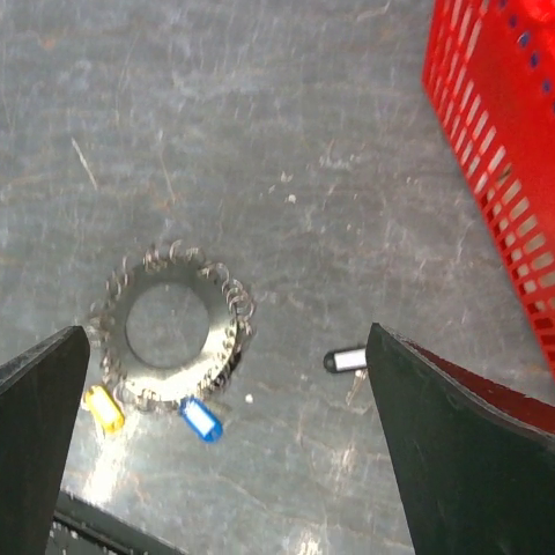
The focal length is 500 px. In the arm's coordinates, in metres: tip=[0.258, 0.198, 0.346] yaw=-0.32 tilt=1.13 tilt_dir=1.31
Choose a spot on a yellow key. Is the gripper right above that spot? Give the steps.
Yellow key: pixel (103, 407)
Spot straight below the gripper: (277, 382)
Error right in the image ~ -0.170 m
Error up in the image ~ -0.022 m
Image right, in the arm's axes = (cos(yaw), sin(yaw)) = (cos(-0.32), sin(-0.32)) = (0.949, -0.315)
Image up, in the arm's axes = (-sin(yaw), cos(yaw)) = (0.315, 0.949)
Move = error right * image right + error up * image up = -0.170 * (0.949, -0.315) + (-0.022) * (0.315, 0.949) = (-0.168, 0.033) m
Goal = tip + move = (0.258, 0.198) + (-0.168, 0.033) = (0.090, 0.231) m
Length of the move = sqrt((-0.168)**2 + 0.033**2) = 0.171 m
Lined up (within 0.02 m)? 0.171 >= 0.02, so no
